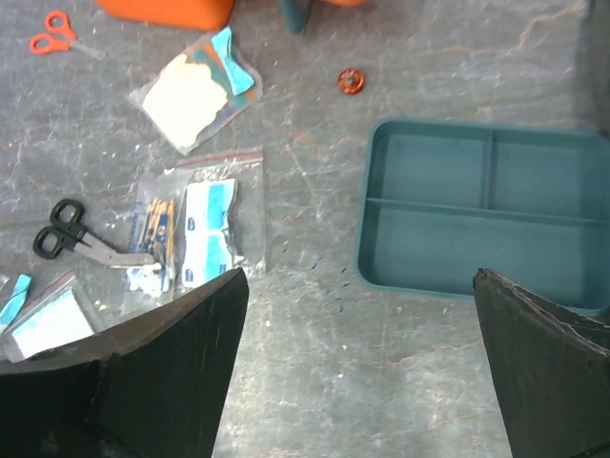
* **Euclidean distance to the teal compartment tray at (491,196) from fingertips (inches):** 10.2
